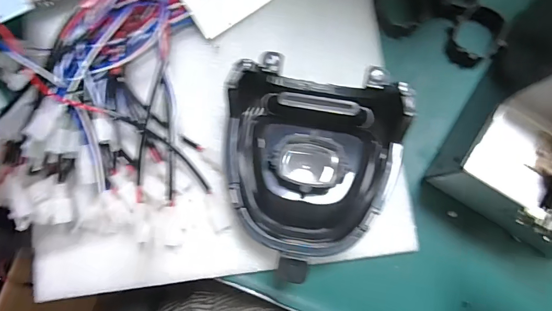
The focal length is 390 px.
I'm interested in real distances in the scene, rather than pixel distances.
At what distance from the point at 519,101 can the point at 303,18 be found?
187 millimetres

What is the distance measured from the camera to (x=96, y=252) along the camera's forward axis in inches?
12.58

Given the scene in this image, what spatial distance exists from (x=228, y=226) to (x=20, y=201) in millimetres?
150

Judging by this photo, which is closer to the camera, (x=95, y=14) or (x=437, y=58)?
(x=95, y=14)

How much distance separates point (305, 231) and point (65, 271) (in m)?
0.199

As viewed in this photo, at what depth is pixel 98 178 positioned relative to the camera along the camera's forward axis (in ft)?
0.971

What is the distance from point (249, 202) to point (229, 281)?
81 millimetres

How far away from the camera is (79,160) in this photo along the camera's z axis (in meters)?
0.294

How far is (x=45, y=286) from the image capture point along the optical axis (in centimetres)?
31.4

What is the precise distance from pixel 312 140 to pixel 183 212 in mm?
119

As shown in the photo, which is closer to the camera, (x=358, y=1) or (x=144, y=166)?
(x=144, y=166)

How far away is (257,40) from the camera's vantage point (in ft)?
1.129

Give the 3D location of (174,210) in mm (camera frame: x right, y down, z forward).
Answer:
(-81, 44, 309)

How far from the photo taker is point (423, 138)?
0.336m

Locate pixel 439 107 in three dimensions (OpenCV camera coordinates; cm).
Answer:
(14.2, -4.2, 33.9)

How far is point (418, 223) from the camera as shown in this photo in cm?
32.1

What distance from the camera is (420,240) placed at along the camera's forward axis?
320mm

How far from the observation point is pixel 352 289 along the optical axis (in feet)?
1.037

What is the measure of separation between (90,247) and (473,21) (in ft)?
1.224

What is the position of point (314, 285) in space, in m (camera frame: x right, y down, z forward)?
(0.031, 0.105, 0.315)

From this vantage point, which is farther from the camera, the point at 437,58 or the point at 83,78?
the point at 437,58
